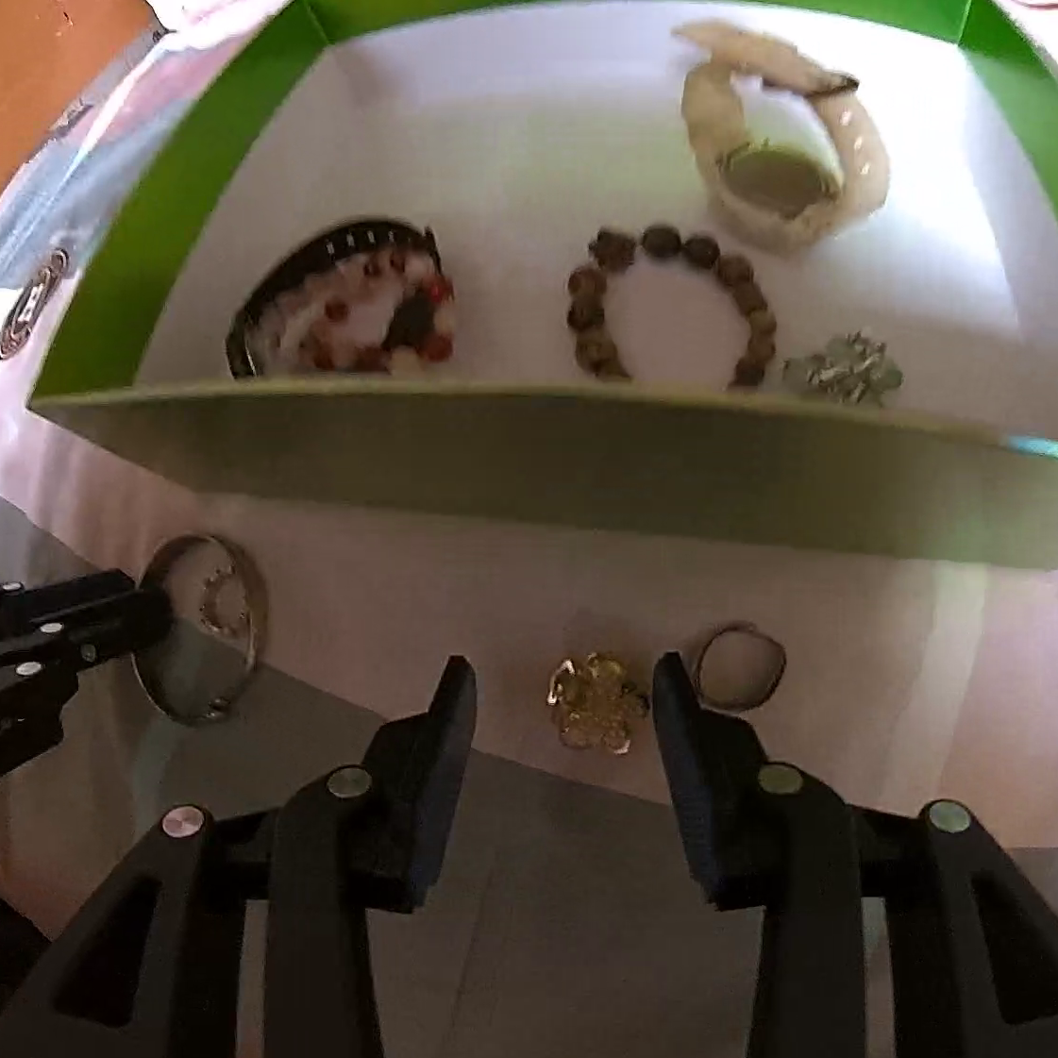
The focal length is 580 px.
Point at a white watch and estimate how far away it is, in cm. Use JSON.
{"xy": [776, 165], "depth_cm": 14.3}
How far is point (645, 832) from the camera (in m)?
0.121
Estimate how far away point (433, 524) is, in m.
0.148
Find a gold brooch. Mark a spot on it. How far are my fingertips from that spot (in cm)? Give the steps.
Where the fingertips would meet: at (571, 686), depth ≈ 12.9 cm
Gold brooch: at (596, 700), depth ≈ 12.7 cm
Ahead = object depth − fingertip depth = 12.7 − 12.9 = -0.2 cm
Right of the fingertips ≈ 0.6 cm
Down from the fingertips ≈ 0.3 cm
Total distance = √(ahead² + right² + down²) = √((-0.2)² + 0.6² + 0.3²) = 0.7 cm
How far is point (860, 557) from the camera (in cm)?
12.8
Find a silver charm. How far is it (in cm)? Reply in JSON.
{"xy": [847, 370], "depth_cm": 12.4}
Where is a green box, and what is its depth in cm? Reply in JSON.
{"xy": [578, 467], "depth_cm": 9.8}
